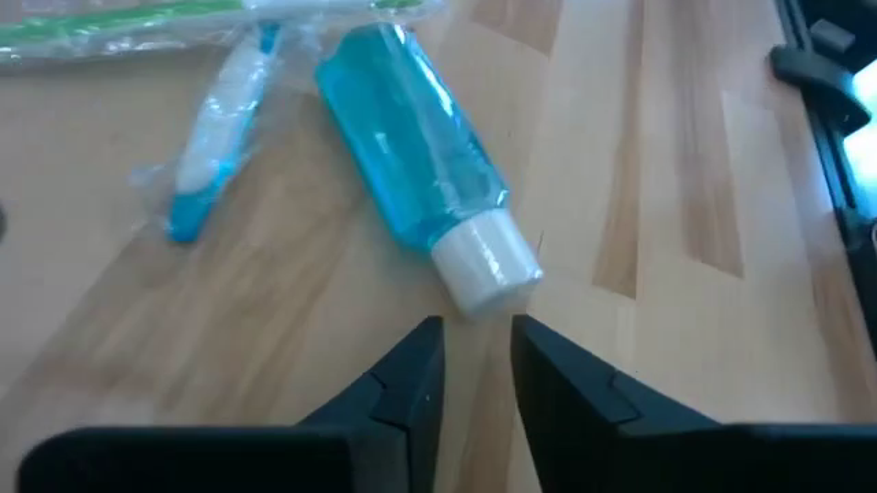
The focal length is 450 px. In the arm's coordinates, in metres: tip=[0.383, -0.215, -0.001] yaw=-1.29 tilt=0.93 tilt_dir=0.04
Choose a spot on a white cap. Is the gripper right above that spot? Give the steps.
White cap: at (483, 254)
Where the gripper would land: (471, 338)
Gap right in the image ≈ -0.003 m
Gap up in the image ≈ 0.014 m
Image right, in the arm's axes = (cos(yaw), sin(yaw)) = (cos(-1.29), sin(-1.29)) = (0.277, -0.961)
Image up, in the arm's axes = (-sin(yaw), cos(yaw)) = (0.961, 0.277)
Move = gap right * image right + gap up * image up = -0.003 * (0.277, -0.961) + 0.014 * (0.961, 0.277) = (0.013, 0.007) m
Target = tip + move = (0.383, -0.215) + (0.013, 0.007) = (0.396, -0.208) m
Length of the move = sqrt(0.013^2 + 0.007^2) = 0.015 m
Lined up (within 0.02 m)? 0.015 < 0.02, so yes
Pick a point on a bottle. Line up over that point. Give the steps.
Bottle: at (433, 180)
Where the gripper would land: (471, 338)
Gap right in the image ≈ -0.017 m
Gap up in the image ≈ 0.033 m
Image right, in the arm's axes = (cos(yaw), sin(yaw)) = (cos(-1.29), sin(-1.29)) = (0.277, -0.961)
Image up, in the arm's axes = (-sin(yaw), cos(yaw)) = (0.961, 0.277)
Move = gap right * image right + gap up * image up = -0.017 * (0.277, -0.961) + 0.033 * (0.961, 0.277) = (0.027, 0.025) m
Target = tip + move = (0.383, -0.215) + (0.027, 0.025) = (0.410, -0.190) m
Length of the move = sqrt(0.027^2 + 0.025^2) = 0.037 m
Lined up already (within 0.02 m)? 0.037 >= 0.02, so no
